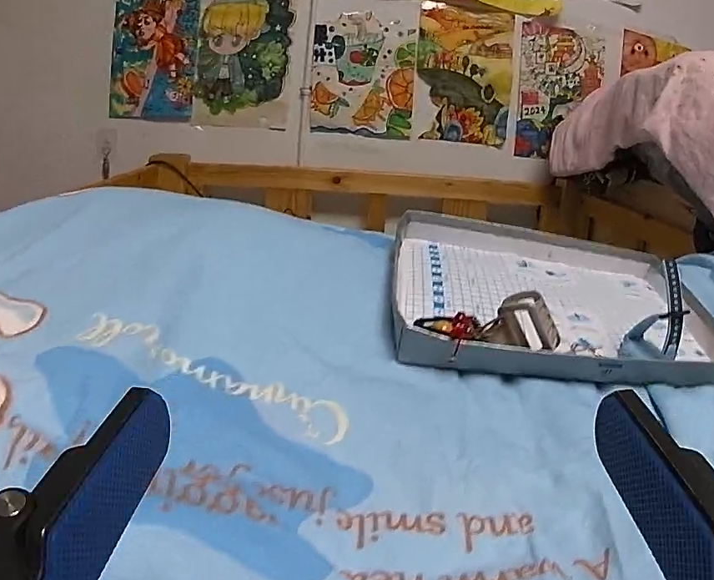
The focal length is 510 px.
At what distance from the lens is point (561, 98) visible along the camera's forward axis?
1248 millimetres

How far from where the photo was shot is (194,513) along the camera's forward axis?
0.725 feet

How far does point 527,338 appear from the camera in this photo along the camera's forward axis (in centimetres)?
40.8

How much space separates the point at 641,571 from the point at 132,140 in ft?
4.593

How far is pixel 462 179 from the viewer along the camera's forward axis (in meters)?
1.286

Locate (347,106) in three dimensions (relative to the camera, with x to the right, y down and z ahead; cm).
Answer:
(-2.7, -46.3, 124.7)

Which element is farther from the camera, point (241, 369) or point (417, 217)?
point (417, 217)

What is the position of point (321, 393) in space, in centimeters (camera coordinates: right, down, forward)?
(-2.5, 7.4, 36.2)

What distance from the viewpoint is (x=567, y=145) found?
1.133m

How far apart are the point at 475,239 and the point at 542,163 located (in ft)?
2.722

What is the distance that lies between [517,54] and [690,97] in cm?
62.2

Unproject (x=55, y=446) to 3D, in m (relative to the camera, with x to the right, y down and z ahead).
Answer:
(-0.149, 0.080, 0.214)

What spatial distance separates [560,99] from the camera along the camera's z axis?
1.250 meters

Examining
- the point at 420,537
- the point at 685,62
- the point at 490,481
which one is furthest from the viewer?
the point at 685,62

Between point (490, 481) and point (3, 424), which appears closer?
point (3, 424)

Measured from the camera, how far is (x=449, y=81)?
1230mm

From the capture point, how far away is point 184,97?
122.3 centimetres

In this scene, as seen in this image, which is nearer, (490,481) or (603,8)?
(490,481)

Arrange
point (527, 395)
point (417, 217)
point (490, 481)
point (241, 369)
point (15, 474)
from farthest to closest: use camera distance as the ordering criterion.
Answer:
1. point (417, 217)
2. point (527, 395)
3. point (241, 369)
4. point (490, 481)
5. point (15, 474)

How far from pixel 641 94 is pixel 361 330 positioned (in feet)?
2.451

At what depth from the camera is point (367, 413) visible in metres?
0.354

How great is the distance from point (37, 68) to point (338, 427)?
4.667 feet

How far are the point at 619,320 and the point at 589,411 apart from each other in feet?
0.611
